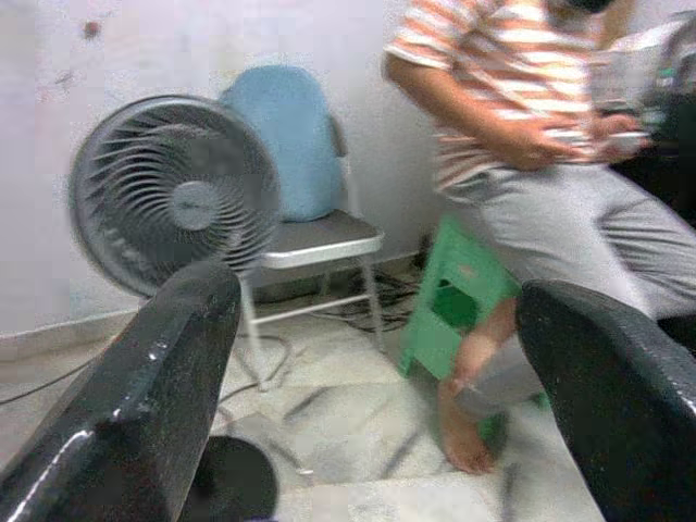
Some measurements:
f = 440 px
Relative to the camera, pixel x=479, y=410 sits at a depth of 925 millimetres.
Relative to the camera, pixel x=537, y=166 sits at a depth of 841 millimetres.
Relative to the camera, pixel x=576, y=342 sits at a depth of 80 millimetres.
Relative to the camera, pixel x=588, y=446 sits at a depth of 77 millimetres.
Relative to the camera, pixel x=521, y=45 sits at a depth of 859 millimetres.
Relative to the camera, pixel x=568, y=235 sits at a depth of 787 millimetres.
